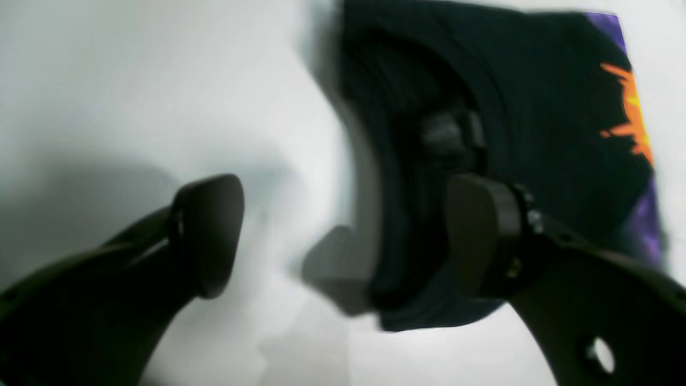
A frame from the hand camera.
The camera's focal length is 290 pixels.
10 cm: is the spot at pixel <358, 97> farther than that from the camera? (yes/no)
Yes
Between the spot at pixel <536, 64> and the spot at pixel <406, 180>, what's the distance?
12.7 cm
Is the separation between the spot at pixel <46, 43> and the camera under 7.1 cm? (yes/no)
No
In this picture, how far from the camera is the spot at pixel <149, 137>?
14.6 cm
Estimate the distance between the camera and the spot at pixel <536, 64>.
19.0 cm
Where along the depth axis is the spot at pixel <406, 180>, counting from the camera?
15.4 cm
